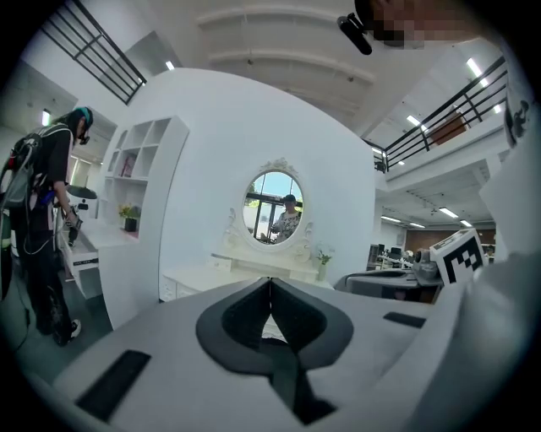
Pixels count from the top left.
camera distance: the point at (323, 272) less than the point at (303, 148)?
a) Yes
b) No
a
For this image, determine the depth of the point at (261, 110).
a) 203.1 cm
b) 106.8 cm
b
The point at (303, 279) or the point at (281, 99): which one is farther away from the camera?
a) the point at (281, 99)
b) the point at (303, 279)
a
